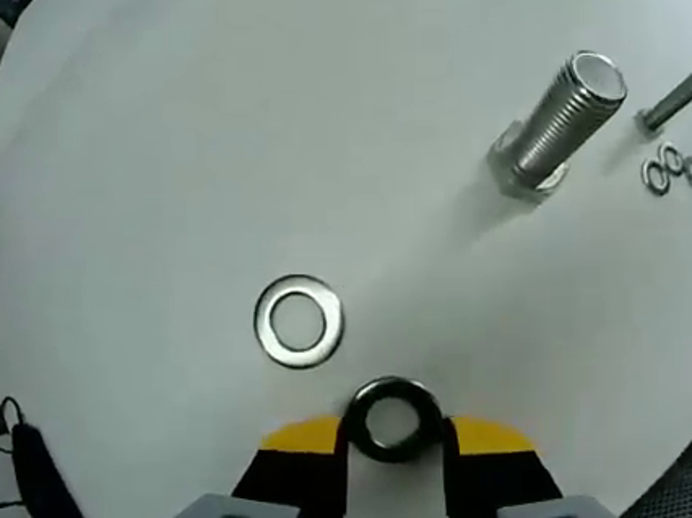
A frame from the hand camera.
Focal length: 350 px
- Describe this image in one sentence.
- A gripper with black and yellow fingers holds a dark ring above a white surface, where a flat metal washer, a large upright bolt and some smaller metal hardware sit.
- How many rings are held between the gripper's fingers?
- There is one ring between the fingers.
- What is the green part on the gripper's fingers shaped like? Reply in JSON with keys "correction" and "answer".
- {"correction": "The coloured part on the gripper's fingers is yellow, not green.", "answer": "Each yellow part has a rounded, curved outer edge."}
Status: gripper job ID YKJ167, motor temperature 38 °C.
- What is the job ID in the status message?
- The job ID is YKJ167.
- Estimate depth: the spot at pixel (582,444). Tell me briefly.
- Roughly 4.2 in from the viewpoint.
